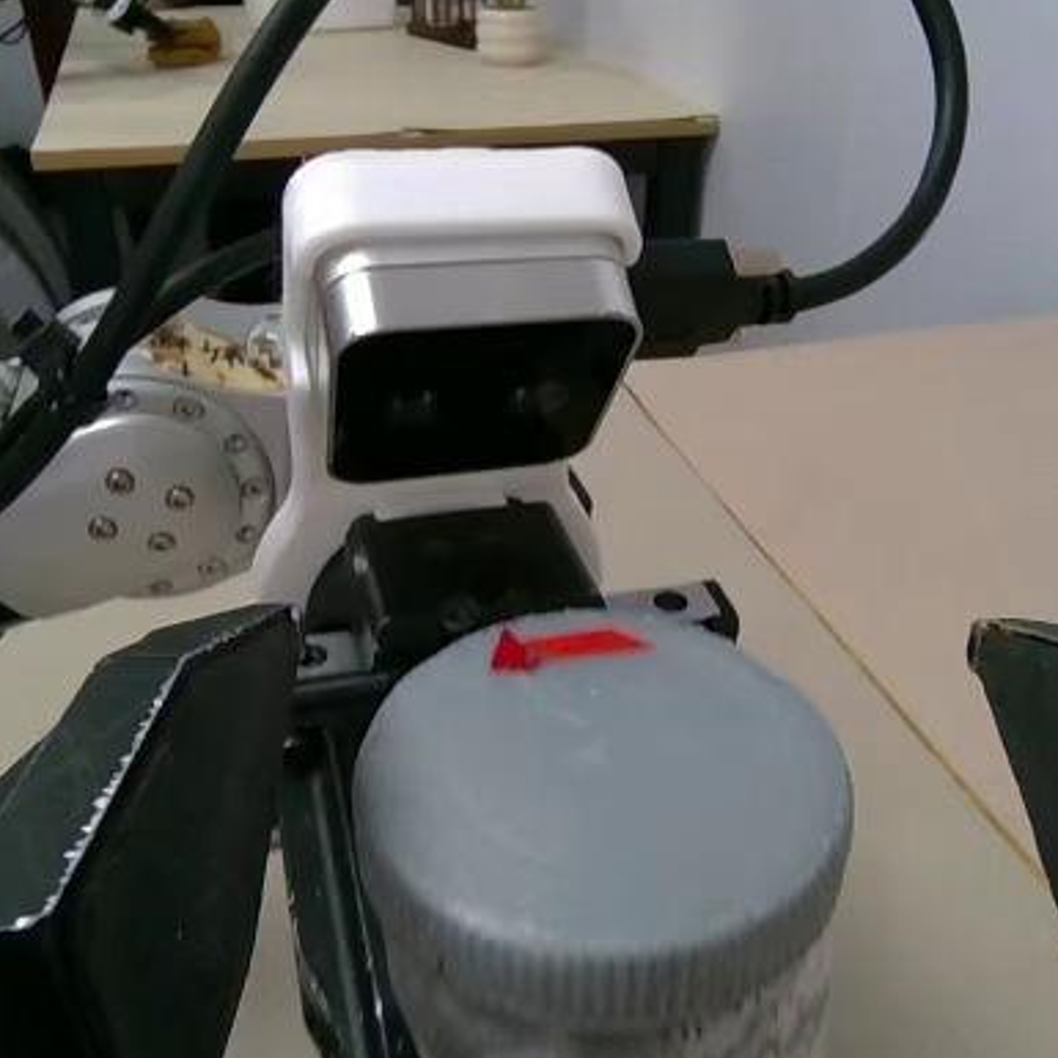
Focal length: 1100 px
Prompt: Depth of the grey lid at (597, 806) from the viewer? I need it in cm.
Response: It's 9 cm away.

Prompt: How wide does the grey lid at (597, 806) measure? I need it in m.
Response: It's about 0.04 m across.

